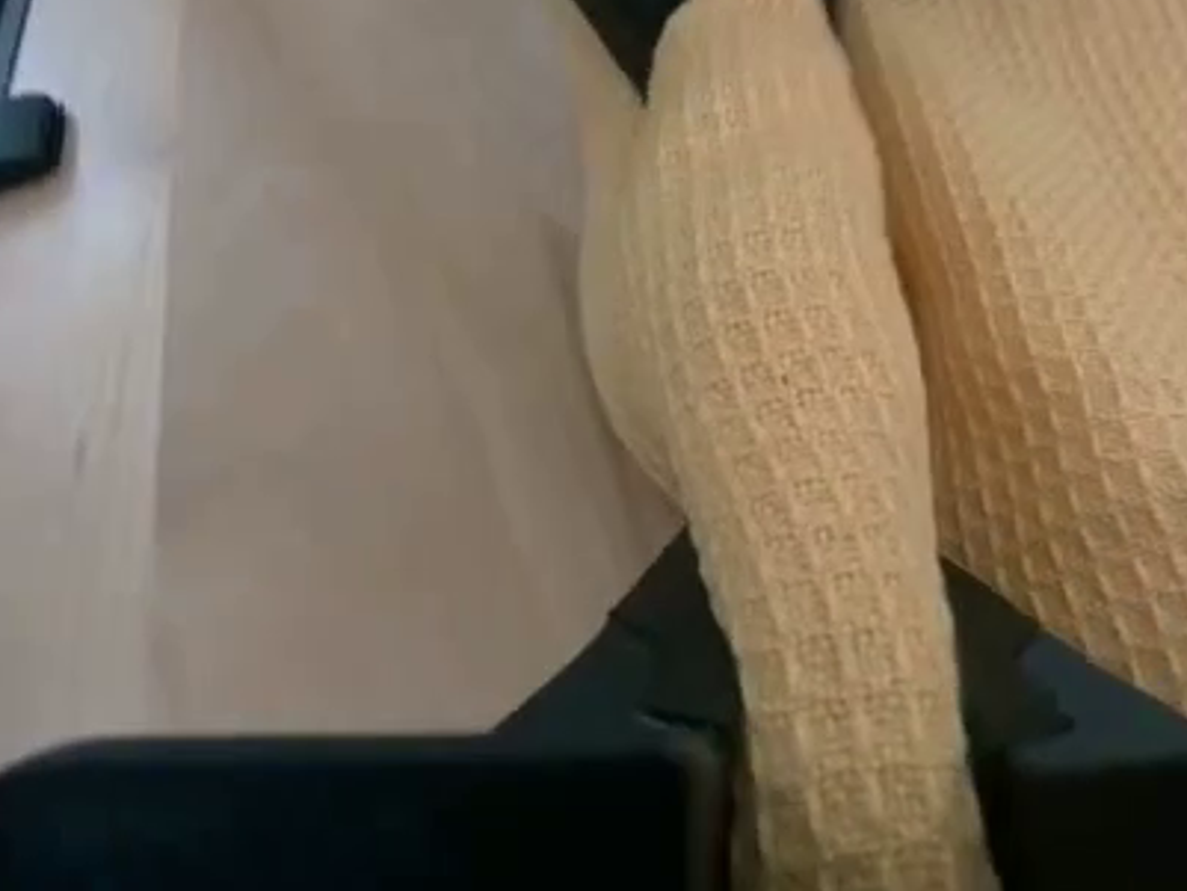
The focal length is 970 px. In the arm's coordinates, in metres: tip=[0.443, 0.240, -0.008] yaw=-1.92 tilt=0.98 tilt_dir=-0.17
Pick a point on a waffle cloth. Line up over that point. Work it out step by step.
Waffle cloth: pixel (1117, 276)
Where the gripper would land: (801, 534)
Offset right in the picture ≈ 0.042 m
Offset up in the picture ≈ 0.032 m
Picture right, in the arm's axes = (cos(yaw), sin(yaw)) = (cos(-1.92), sin(-1.92)) = (-0.342, -0.940)
Picture up, in the arm's axes = (-sin(yaw), cos(yaw)) = (0.940, -0.342)
Move = offset right × picture right + offset up × picture up = 0.042 × (-0.342, -0.940) + 0.032 × (0.940, -0.342) = (0.016, -0.050) m
Target = tip + move = (0.443, 0.240) + (0.016, -0.050) = (0.459, 0.190) m
Length of the move = √(0.016² + (-0.050)²) = 0.052 m
Lined up before moving (within 0.02 m)? 0.052 ≥ 0.02, so no
